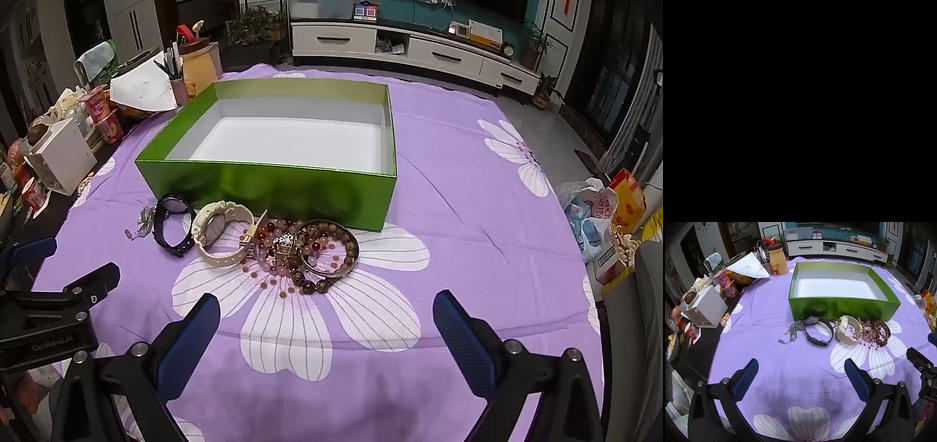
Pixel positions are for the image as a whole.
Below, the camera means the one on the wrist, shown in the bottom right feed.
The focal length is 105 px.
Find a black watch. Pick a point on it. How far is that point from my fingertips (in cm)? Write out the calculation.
Where the fingertips would meet: pixel (801, 356), depth ≈ 13.1 cm
Black watch: pixel (817, 330), depth ≈ 23.1 cm
Ahead = object depth - fingertip depth = 23.1 - 13.1 = 10.0 cm
Right of the fingertips ≈ 3.8 cm
Down from the fingertips ≈ -3.2 cm
Straight-line distance = sqrt(ahead^2 + right^2 + down^2) = sqrt(10.0^2 + 3.8^2 + (-3.2)^2) = 11.2 cm
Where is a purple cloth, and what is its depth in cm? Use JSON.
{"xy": [784, 360], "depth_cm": 20.0}
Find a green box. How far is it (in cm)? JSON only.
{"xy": [843, 308], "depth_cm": 20.5}
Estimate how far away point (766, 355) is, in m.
0.210
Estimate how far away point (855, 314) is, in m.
0.215
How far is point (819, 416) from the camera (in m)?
0.133
